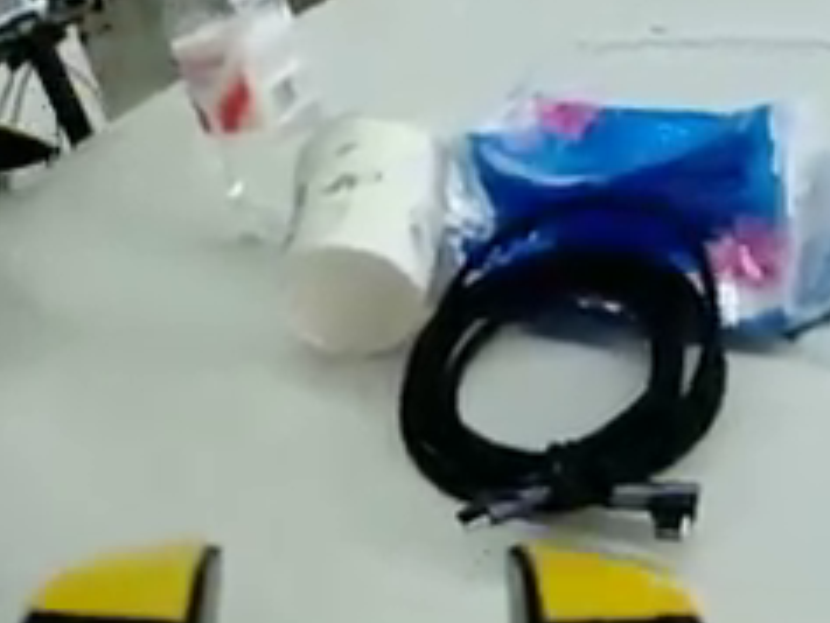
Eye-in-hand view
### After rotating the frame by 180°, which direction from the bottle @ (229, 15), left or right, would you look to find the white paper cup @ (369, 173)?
left

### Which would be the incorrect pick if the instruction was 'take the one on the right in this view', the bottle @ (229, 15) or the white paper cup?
the bottle

